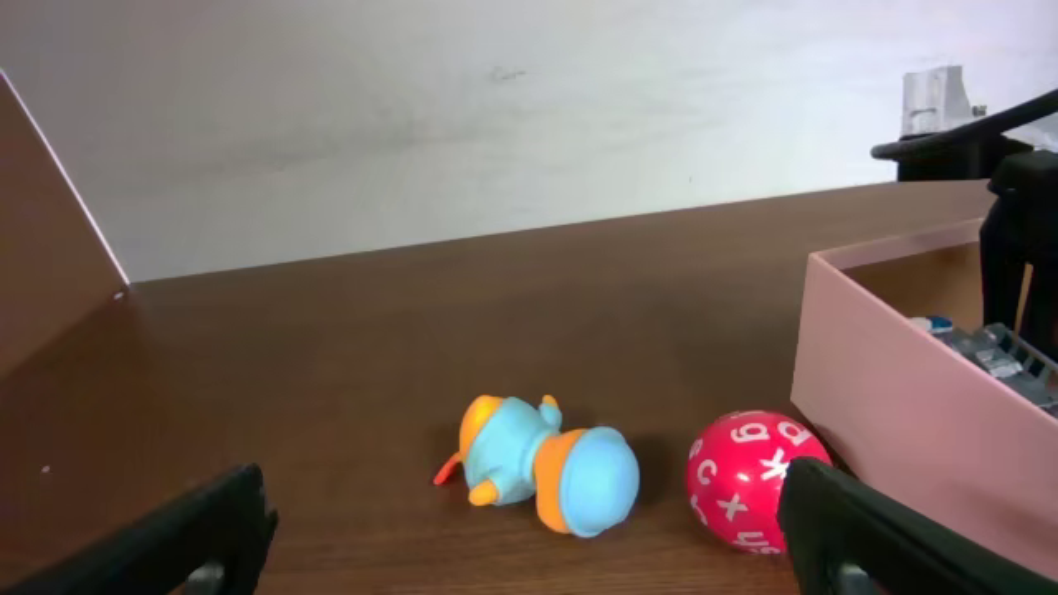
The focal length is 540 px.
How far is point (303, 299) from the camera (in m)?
0.555
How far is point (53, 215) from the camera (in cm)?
58.8
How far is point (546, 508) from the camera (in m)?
0.259
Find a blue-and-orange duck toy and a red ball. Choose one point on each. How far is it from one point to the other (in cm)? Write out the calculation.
Blue-and-orange duck toy: at (574, 468), depth ≈ 25.3 cm
Red ball: at (744, 448), depth ≈ 23.8 cm
Offset in the image plane ≈ 7.6 cm
Depth offset = 25.3 − 23.8 = 1.5 cm
Straight-line distance = √(offset in the image plane² + depth offset²) = √(7.6² + 1.5²) = 7.7 cm
